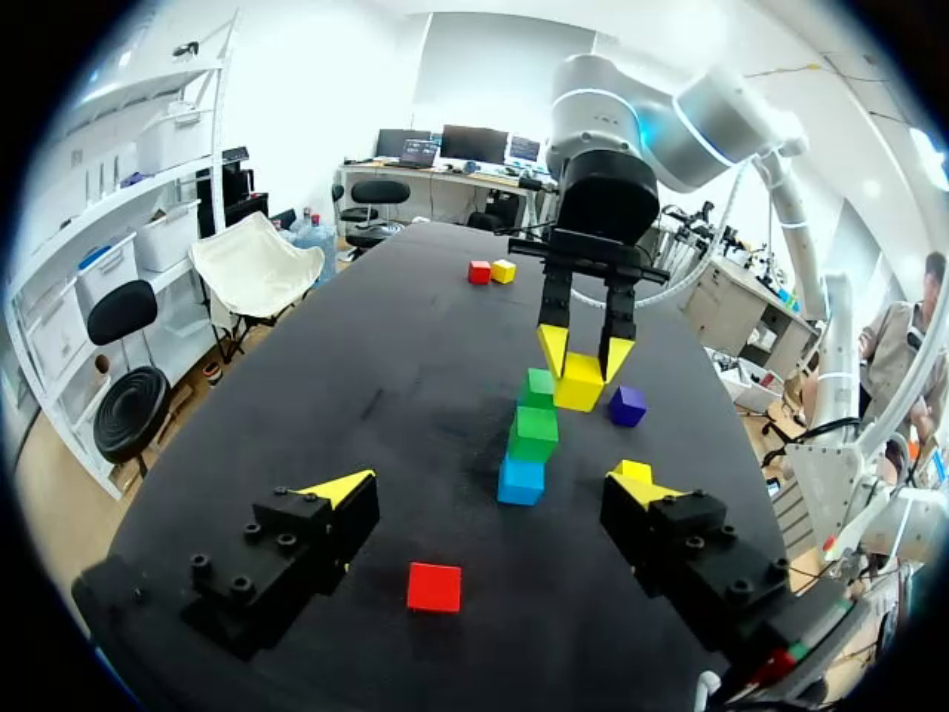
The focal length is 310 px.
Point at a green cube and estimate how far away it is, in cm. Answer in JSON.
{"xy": [536, 436], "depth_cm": 21.5}
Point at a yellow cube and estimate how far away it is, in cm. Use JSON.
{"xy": [501, 270], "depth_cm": 52.7}
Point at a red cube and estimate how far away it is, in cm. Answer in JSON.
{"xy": [433, 585], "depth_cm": 14.9}
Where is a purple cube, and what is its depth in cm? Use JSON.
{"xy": [627, 404], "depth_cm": 30.5}
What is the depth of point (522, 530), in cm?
21.7
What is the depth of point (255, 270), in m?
1.100
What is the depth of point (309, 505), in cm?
6.6
